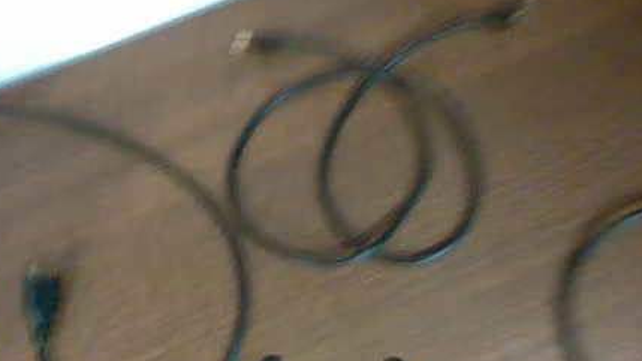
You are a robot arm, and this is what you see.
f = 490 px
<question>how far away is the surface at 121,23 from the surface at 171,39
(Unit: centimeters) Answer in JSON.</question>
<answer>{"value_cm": 3.7}</answer>
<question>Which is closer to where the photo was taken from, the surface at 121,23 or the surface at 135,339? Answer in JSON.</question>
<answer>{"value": "surface at 135,339"}</answer>
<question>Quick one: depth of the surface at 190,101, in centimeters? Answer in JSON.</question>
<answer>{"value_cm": 37.2}</answer>
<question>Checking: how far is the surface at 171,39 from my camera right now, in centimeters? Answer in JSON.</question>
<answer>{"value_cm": 39.2}</answer>
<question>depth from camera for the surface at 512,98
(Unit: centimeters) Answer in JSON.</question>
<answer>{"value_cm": 35.2}</answer>
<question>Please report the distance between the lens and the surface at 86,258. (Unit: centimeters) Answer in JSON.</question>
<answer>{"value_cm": 33.7}</answer>
